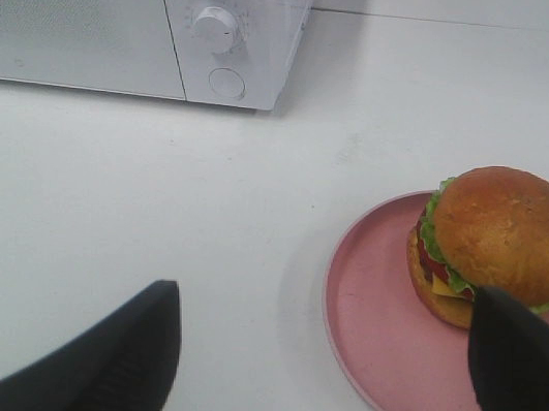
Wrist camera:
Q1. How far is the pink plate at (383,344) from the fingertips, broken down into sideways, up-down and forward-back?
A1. Your fingertips get to the pink plate at (383,344) if you move the hand 1.6 in to the right, 6.5 in down and 7.9 in forward.

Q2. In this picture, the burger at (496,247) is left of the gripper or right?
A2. With respect to the fingers, the burger at (496,247) is located on the right.

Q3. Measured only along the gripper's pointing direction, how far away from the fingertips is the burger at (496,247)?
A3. Along the gripper's pointing direction, the burger at (496,247) lies ahead of the fingertips by 6.9 in.

